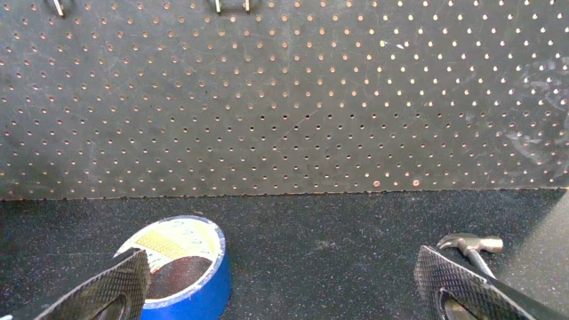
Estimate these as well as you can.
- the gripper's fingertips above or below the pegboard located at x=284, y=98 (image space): below
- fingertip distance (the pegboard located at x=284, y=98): 0.248 m
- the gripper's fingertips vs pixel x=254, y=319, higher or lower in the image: higher
